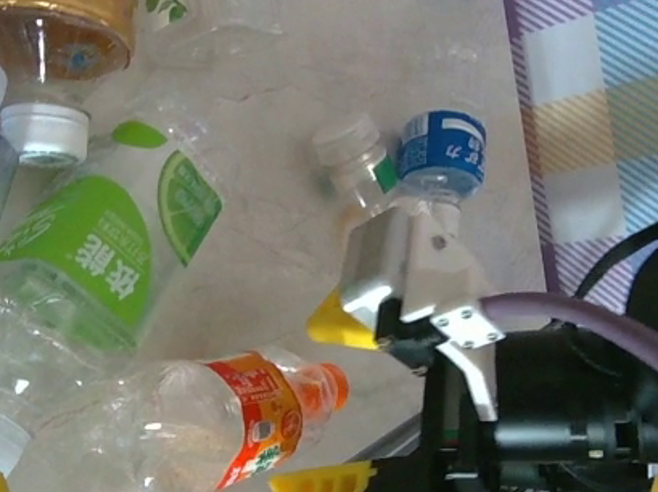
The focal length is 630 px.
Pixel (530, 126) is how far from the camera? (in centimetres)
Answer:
80.0
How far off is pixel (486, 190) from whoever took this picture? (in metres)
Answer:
0.629
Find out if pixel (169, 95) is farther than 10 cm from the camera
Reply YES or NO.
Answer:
YES
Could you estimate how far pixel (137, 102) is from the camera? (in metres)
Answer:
0.312
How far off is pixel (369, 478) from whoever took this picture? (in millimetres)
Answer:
243
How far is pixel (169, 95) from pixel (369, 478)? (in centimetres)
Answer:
21.3
